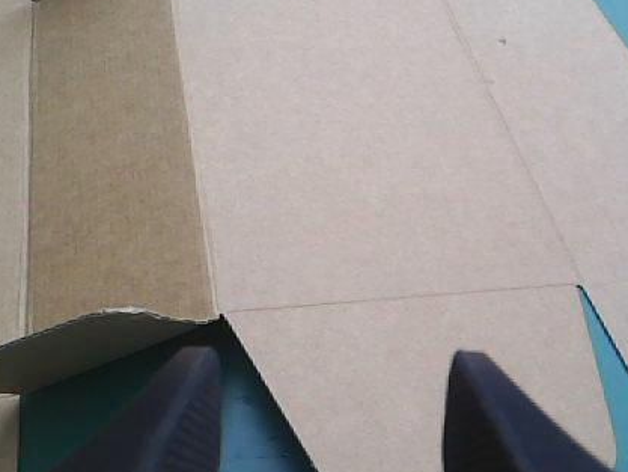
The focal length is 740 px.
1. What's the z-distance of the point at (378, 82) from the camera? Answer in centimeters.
Around 45.6 cm.
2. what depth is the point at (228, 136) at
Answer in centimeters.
It's 42.8 cm away.
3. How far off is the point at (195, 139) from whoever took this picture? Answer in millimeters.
The point at (195, 139) sits about 426 mm away.
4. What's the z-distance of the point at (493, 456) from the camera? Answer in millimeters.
The point at (493, 456) sits about 95 mm away.
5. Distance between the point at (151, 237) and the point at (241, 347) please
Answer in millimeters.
They're about 70 mm apart.
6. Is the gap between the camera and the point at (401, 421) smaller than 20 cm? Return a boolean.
False
